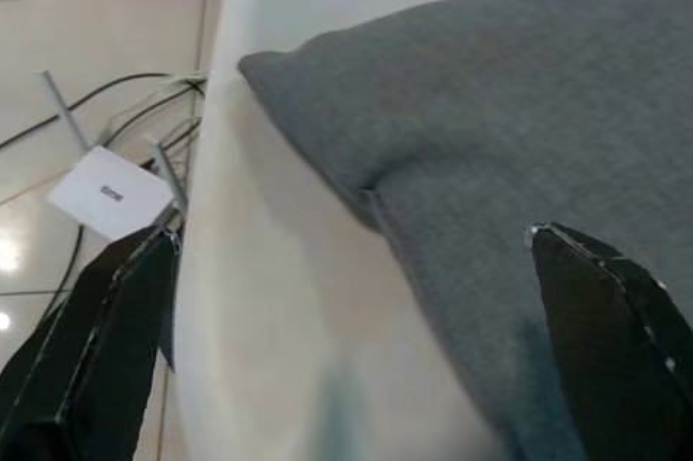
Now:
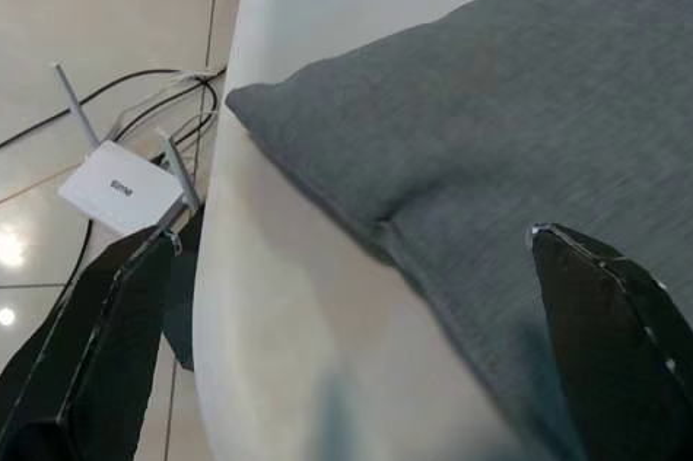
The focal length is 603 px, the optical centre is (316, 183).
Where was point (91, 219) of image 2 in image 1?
[81, 225]
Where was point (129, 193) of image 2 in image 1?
[119, 198]
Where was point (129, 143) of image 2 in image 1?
[118, 149]
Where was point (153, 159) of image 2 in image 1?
[143, 165]
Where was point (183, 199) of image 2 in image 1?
[173, 203]
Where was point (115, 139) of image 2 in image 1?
[106, 144]
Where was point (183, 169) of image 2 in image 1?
[172, 175]
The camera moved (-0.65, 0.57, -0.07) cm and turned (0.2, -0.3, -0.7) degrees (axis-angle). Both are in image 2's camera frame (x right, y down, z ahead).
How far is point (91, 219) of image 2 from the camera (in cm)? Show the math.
Match in image 1: (81, 225)
Lens distortion: small
Without the rotation = (81, 225) rotated by (-0.2, 0.3, 0.7) degrees = (84, 224)
Shift in x = 84 - 91 = -7 px, too small to triangulate
Depth by eye ≈ 77.4 cm
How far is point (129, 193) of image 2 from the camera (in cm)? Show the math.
Match in image 1: (119, 198)
Lens distortion: small
Without the rotation = (119, 198) rotated by (-0.2, 0.3, 0.7) degrees = (122, 198)
Shift in x = 122 - 129 = -7 px, too small to triangulate
Depth by eye ≈ 75.7 cm
